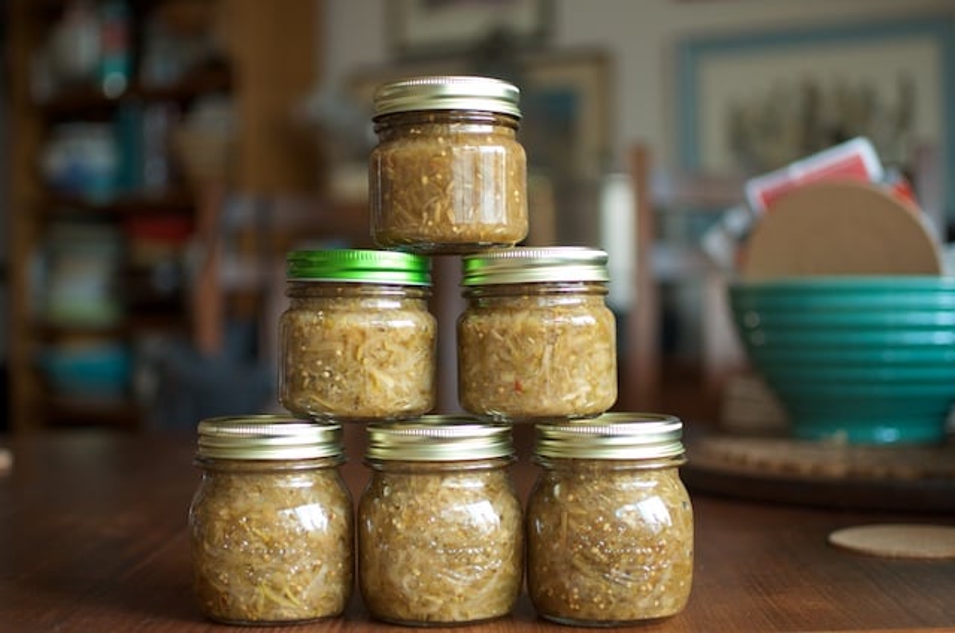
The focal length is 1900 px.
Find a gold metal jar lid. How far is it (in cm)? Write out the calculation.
Location: (612, 438)
Endpoints: (537, 439), (681, 436)
Span in the image = sqrt((681 - 537)^2 + (439 - 436)^2) = 144 px
Physical span ≈ 7.1 cm
Distance from the camera = focal length * physical span / span in the image = 1900 * 7.1 / 144 = 93.7 cm
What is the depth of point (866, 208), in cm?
144.8
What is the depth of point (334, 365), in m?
0.967
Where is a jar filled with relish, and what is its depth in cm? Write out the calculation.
Location: (609, 521)
Endpoints: (605, 624), (615, 414)
Span in the image = sqrt((615 - 605)^2 + (624 - 414)^2) = 210 px
Physical span ≈ 10.4 cm
Distance from the camera = focal length * physical span / span in the image = 1900 * 10.4 / 210 = 94.1 cm
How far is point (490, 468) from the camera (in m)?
0.946
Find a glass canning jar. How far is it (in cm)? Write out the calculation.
Location: (270, 521)
Endpoints: (264, 415), (276, 623)
Span in the image = sqrt((276 - 264)^2 + (623 - 415)^2) = 208 px
Physical span ≈ 10.2 cm
Distance from the camera = focal length * physical span / span in the image = 1900 * 10.2 / 208 = 93.2 cm
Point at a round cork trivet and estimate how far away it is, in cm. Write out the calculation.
Location: (840, 235)
Endpoints: (749, 236), (930, 233)
Span in the image = sqrt((930 - 749)^2 + (236 - 233)^2) = 181 px
Physical span ≈ 13.9 cm
Distance from the camera = focal length * physical span / span in the image = 1900 * 13.9 / 181 = 145.9 cm
